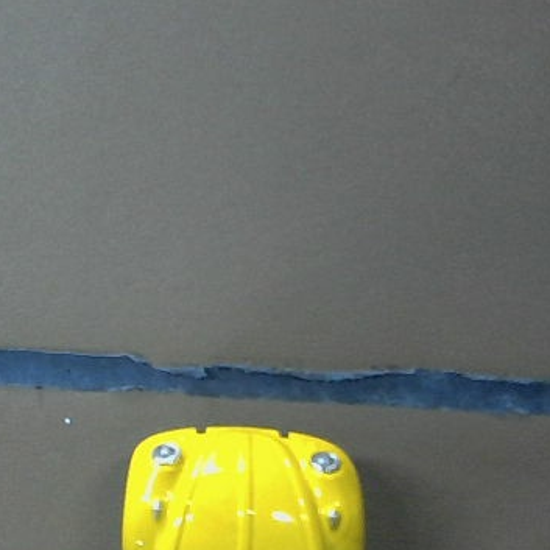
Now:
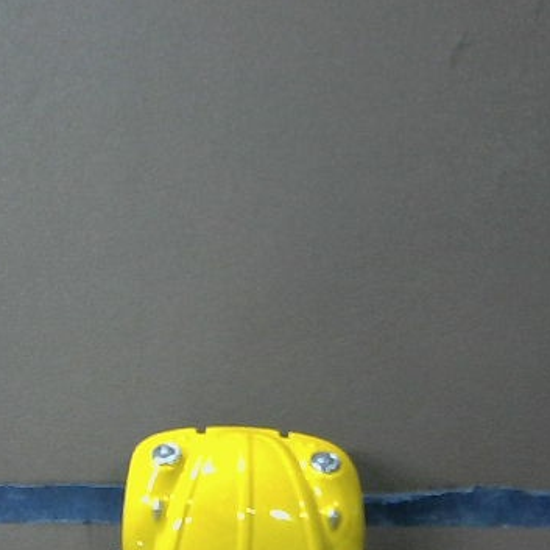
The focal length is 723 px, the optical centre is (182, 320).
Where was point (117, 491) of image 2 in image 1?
[69, 358]
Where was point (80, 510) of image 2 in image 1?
[32, 375]
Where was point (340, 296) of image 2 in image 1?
[294, 178]
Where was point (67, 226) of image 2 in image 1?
[33, 98]
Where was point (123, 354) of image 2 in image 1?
[81, 225]
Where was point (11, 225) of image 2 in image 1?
out of view
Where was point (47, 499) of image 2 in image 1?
[0, 363]
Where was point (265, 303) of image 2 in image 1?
[221, 181]
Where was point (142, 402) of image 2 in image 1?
[97, 273]
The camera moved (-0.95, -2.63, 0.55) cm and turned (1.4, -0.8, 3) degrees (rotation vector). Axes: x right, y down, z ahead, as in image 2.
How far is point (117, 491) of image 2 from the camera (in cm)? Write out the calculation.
In image 1: (69, 358)
Lens distortion: small
Without the rotation = (69, 358) rotated by (-1.4, 0.8, -3) degrees = (82, 381)
Disparity in y = 381 - 491 = -110 px
Pixels from centre = 381 - 320 = 61 px
Depth = (focal length * move down - pixels from centre * move ahead) / disparity = (723 * (-2.63) - 61 * 0.55) / (-110) = (-1901.49 - 33.55) / (-110) = -1935.04 / (-110) = 17.6 cm
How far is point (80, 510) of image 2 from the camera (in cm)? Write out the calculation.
In image 1: (32, 375)
Lens distortion: small
Without the rotation = (32, 375) rotated by (-1.4, 0.8, -3) degrees = (46, 400)
Disparity in y = 400 - 510 = -110 px
Pixels from centre = 400 - 320 = 80 px
Depth = (focal length * move down - pixels from centre * move ahead) / disparity = (723 * (-2.63) - 80 * 0.55) / (-110) = (-1901.49 - 44) / (-110) = -1945.49 / (-110) = 17.7 cm
